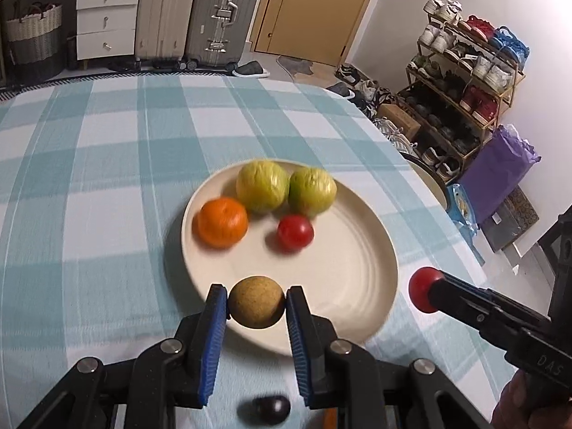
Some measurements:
**Question:** In the real world, how wide is the small red tomato at (294, 233) (m)?
**Answer:** 0.034 m.

**Question:** Camera distance of the round brown fruit at (256, 307) (m)?
**Answer:** 0.116 m.

**Question:** please estimate depth for the dark plum at (269, 409)
In m, please.
**Answer:** 0.145 m.

**Question:** ok so the shoe rack at (473, 68) and the small red tomato at (294, 233), which one is further away from the camera in this shot
**Answer:** The shoe rack.

**Question:** What depth would a depth sensor at the camera report for the cream plate at (355, 282) (m)?
**Answer:** 0.244 m.

